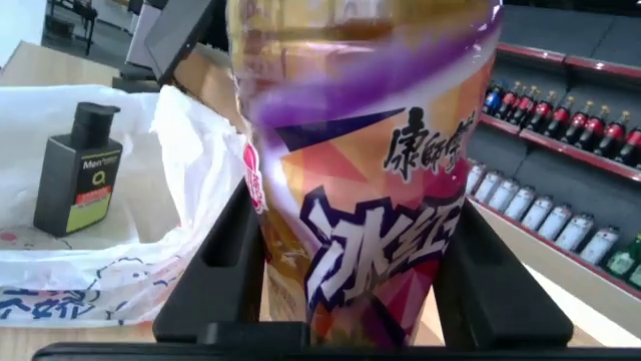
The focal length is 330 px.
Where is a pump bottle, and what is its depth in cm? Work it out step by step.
Pixel: (75, 170)
Opposite edges: (66, 234), (93, 103)
Span in pixels = sqrt((93 - 66)^2 + (234 - 103)^2) = 134 px
Actual span ≈ 13.4 cm
Depth = focal length * actual span / span in pixels = 330 * 13.4 / 134 = 33.0 cm
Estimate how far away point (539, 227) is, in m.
1.461
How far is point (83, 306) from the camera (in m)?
0.250
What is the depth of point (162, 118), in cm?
27.3
